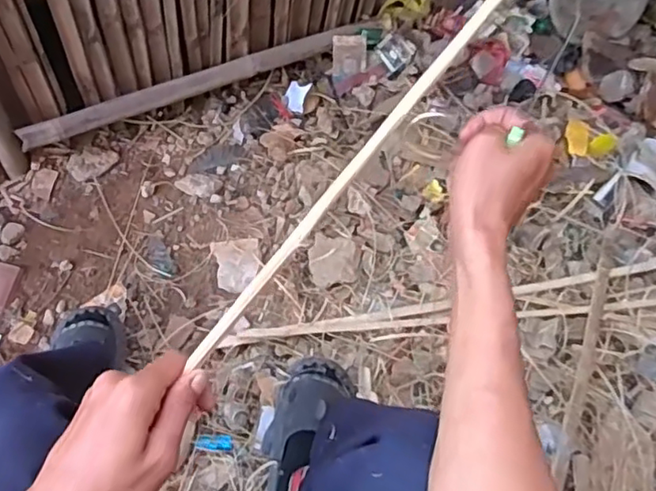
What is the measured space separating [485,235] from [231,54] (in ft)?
3.013

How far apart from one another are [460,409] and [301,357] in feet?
2.111

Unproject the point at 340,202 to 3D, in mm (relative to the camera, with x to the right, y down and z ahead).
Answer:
(14, -89, 1210)

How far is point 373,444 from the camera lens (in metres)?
0.504

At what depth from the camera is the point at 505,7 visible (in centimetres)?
146.4

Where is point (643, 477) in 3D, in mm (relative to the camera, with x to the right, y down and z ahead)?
(490, 372, 1091)

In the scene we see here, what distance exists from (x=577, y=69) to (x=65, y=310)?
1212 millimetres

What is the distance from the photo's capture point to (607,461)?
1086 millimetres

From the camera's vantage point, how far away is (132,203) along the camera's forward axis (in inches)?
46.46

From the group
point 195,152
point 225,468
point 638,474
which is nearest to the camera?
point 225,468

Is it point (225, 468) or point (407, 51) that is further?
point (407, 51)

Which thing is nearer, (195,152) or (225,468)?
(225,468)

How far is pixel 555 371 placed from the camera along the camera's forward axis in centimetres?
111.9

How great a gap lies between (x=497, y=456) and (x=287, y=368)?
2.137ft

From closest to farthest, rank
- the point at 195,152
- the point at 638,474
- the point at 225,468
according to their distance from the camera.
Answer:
the point at 225,468, the point at 638,474, the point at 195,152

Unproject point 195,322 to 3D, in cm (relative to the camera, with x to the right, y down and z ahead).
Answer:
(-25.5, 14.4, 107.7)

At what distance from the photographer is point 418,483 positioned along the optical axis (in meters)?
0.456

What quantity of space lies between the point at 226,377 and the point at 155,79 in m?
0.630

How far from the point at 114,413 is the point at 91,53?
899mm

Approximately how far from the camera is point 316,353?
3.538 feet

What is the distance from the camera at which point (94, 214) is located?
45.46 inches

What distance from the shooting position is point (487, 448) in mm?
427
